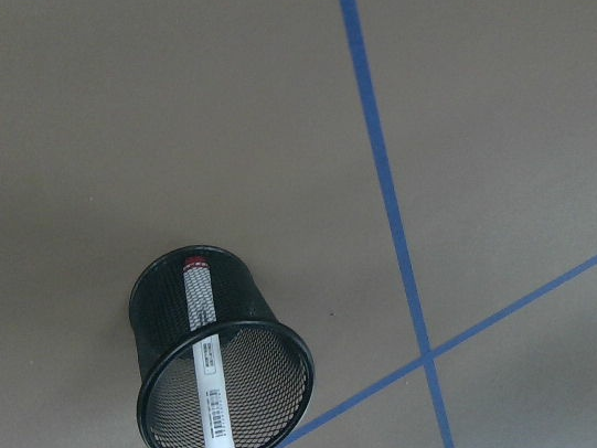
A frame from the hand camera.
What's the distance to the spot at pixel (232, 310) from the camera position?
26.5 cm
Please report the distance between the lens and the spot at pixel (210, 136).
31.2 cm
Between the spot at pixel (385, 41) and the spot at pixel (535, 280), which is nearer the lens?
the spot at pixel (385, 41)
I'd like to know which is nearer the camera: the spot at pixel (240, 230) or the spot at pixel (71, 174).
the spot at pixel (71, 174)
What distance separates the spot at pixel (355, 65) from the camera?
32.9 cm
If I drew a straight line from the spot at pixel (71, 174) to the spot at pixel (385, 41), how long would it be?
20.8 cm
Estimate the real-world distance between the spot at pixel (355, 65) and the spot at pixel (210, 136).
10.3 cm
